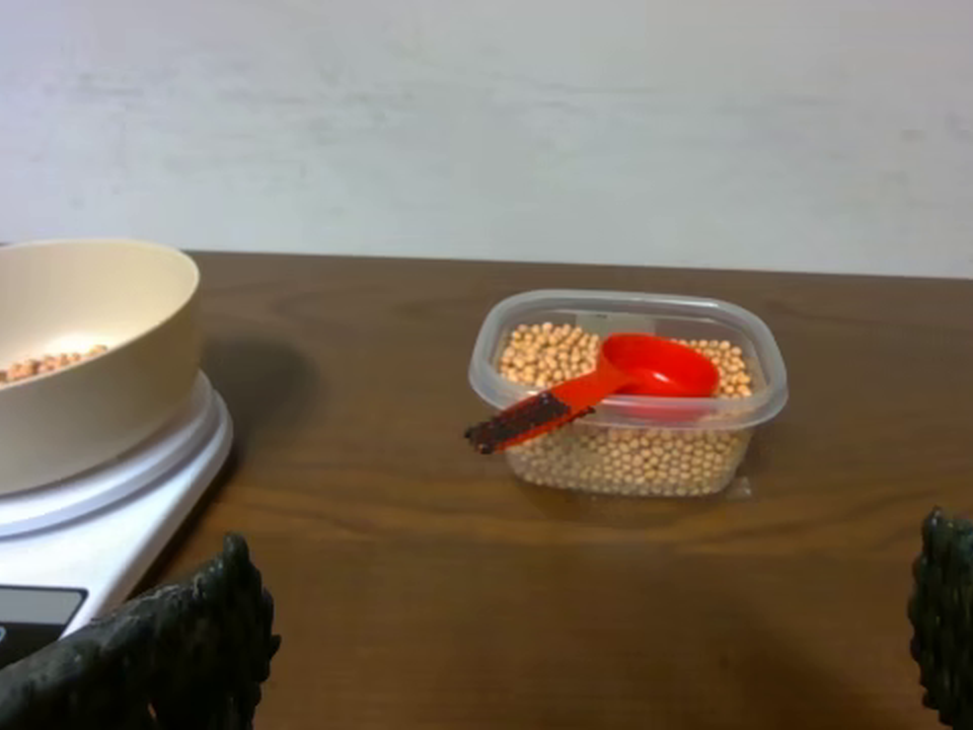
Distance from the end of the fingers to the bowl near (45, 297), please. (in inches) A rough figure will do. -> My estimate: 16 inches.
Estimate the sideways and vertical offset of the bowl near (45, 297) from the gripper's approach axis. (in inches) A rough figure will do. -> The alignment correction needed for the bowl near (45, 297) in the end effector's frame is 12 inches to the left and 2 inches down.
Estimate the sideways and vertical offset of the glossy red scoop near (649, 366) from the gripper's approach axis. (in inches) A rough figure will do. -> The alignment correction needed for the glossy red scoop near (649, 366) in the gripper frame is 2 inches to the right and 3 inches down.
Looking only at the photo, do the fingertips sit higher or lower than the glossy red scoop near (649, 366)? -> The fingertips are lower in the photo.
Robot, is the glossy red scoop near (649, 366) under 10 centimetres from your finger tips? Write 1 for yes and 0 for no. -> 0
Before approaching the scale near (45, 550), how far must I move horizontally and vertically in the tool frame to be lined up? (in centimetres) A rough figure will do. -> To line the gripper up with the scale near (45, 550) in its own frame, it should move 23 centimetres to the left and 12 centimetres down.
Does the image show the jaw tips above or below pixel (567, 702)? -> In the image, the jaw tips are above pixel (567, 702).
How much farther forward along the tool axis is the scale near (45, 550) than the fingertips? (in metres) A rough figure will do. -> Approximately 0.15 metres.
